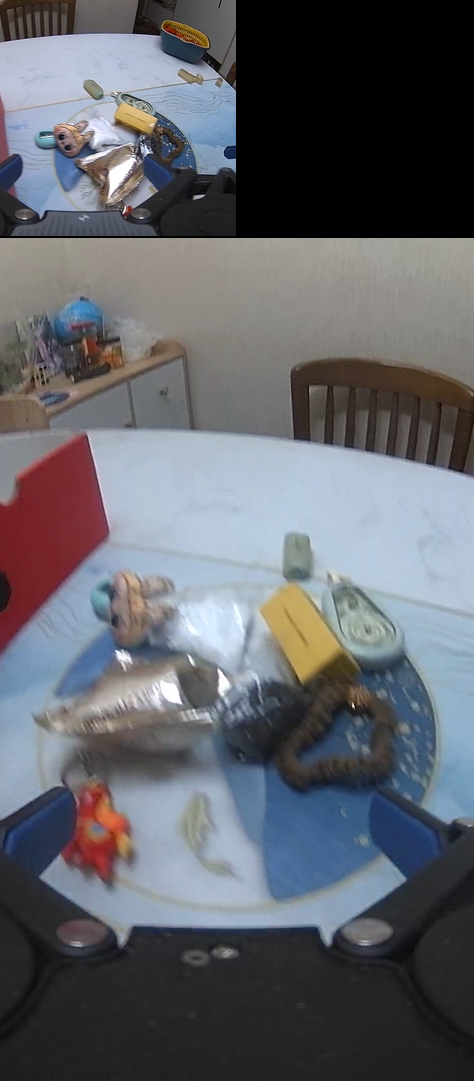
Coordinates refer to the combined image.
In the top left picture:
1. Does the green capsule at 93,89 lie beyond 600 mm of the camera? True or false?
false
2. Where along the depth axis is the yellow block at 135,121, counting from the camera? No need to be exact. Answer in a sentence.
The z-distance from the camera to the yellow block at 135,121 is 33 cm.
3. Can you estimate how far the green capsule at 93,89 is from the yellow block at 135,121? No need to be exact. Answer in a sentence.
The direct distance between the yellow block at 135,121 and the green capsule at 93,89 works out to 12 cm.
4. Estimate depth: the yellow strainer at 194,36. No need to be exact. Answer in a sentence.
The yellow strainer at 194,36 appears at a camera distance of 64 cm.
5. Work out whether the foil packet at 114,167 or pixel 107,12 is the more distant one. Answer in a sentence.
In terms of distance to the camera, between the foil packet at 114,167 and pixel 107,12 the larger belongs to pixel 107,12.
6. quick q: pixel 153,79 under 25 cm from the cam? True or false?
false
